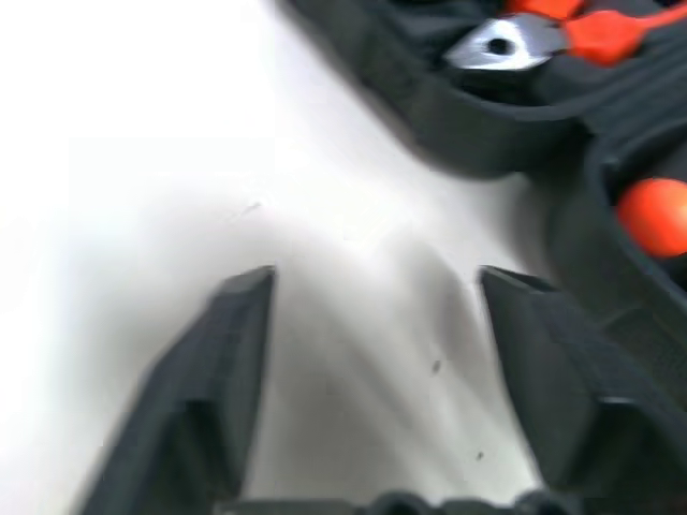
[INFO] depth to the surface at x=558, y=73: 12.8 cm.
[INFO] camera-to-surface at x=555, y=85 distance: 12.7 cm.
[INFO] the surface at x=406, y=50 z distance from camera: 12.3 cm.
[INFO] the surface at x=370, y=313 z-depth: 11.1 cm.
[INFO] the surface at x=174, y=229 distance from lens: 11.3 cm.
[INFO] distance camera to the surface at x=510, y=112: 11.2 cm.
[INFO] camera-to-surface at x=552, y=253 distance: 12.1 cm.
